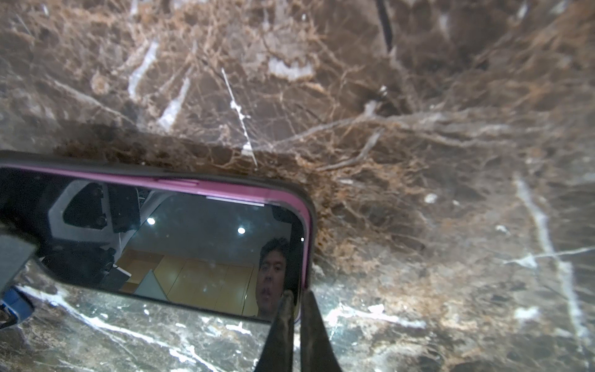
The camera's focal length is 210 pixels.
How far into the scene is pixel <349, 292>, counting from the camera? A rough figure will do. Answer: Around 10 centimeters
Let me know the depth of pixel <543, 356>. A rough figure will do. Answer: Around 10 centimeters
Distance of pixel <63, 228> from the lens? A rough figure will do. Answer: Around 10 centimeters
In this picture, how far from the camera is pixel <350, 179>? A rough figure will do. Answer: Around 8 centimeters
